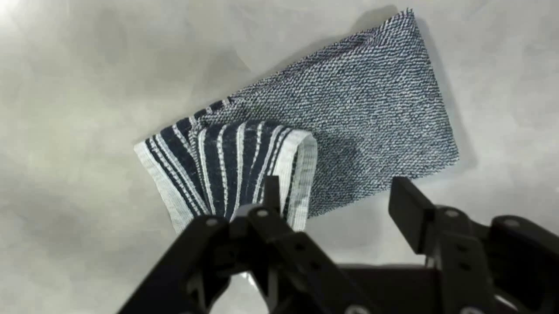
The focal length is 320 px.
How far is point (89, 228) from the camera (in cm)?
38.2
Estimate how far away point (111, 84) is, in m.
0.331
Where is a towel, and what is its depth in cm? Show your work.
Position in the image: (346, 116)
Opposite edges: (167, 208), (436, 83)
Size in pixels = √((436 − 167)² + (208 − 83)²) = 297 px
Physical size ≈ 32.1 cm
Depth = focal length × physical size ÷ size in pixels = 320 × 32.1 ÷ 297 = 34.6 cm
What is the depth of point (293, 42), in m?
0.322
